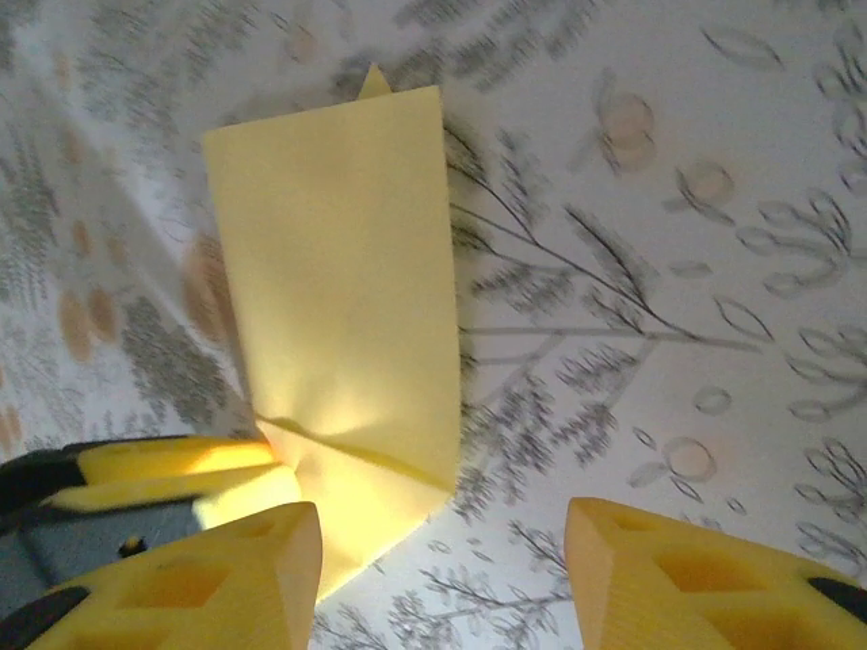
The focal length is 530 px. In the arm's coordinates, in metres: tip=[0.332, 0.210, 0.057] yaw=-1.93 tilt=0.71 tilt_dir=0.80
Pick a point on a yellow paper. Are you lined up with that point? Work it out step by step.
Yellow paper: pixel (332, 195)
Going straight down, the gripper lands at: (553, 446)
Error right in the picture: about -0.063 m
Error up in the picture: about 0.062 m
Picture right, in the arm's axes = (cos(yaw), sin(yaw)) = (cos(-1.93), sin(-1.93)) = (-0.352, -0.936)
Picture up, in the arm's axes = (-sin(yaw), cos(yaw)) = (0.936, -0.352)
Move = error right * picture right + error up * picture up = -0.063 * (-0.352, -0.936) + 0.062 * (0.936, -0.352) = (0.080, 0.037) m
Goal = tip + move = (0.332, 0.210) + (0.080, 0.037) = (0.412, 0.247) m
Length of the move = sqrt(0.080^2 + 0.037^2) = 0.088 m
Lined up (within 0.02 m)? 0.088 >= 0.02, so no
